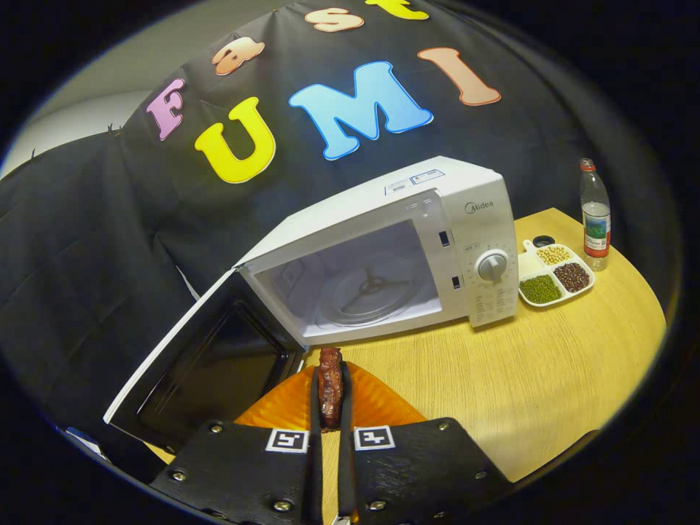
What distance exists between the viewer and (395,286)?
0.442m

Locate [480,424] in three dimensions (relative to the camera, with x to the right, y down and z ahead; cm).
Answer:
(15.4, 20.5, 17.6)

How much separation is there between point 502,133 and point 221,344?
85.1cm

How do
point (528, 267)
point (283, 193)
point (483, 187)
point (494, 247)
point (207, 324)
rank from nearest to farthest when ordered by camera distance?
point (483, 187)
point (494, 247)
point (207, 324)
point (528, 267)
point (283, 193)

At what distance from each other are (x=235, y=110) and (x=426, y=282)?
858 mm

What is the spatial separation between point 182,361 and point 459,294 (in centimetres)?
36.3

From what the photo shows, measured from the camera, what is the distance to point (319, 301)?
0.518 m

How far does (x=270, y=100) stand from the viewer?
0.569 meters

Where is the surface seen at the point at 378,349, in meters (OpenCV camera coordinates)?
(0.049, 0.165, 0.371)

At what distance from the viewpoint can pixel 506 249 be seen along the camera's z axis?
231 mm

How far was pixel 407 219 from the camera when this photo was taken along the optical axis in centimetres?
25.8

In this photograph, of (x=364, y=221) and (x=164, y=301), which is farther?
(x=164, y=301)

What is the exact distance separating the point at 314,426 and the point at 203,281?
3.590ft

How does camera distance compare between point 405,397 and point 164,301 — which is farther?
point 164,301

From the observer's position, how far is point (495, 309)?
0.924 ft

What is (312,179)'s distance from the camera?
687 millimetres

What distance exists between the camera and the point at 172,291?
86.1 centimetres

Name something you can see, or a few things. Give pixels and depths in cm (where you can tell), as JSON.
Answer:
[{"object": "glass turntable", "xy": [367, 292]}, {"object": "white microwave", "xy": [382, 240]}, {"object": "white divided tray", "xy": [557, 273]}, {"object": "wooden table", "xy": [513, 379], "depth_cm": 20.6}, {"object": "clear bottle", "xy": [595, 216]}]
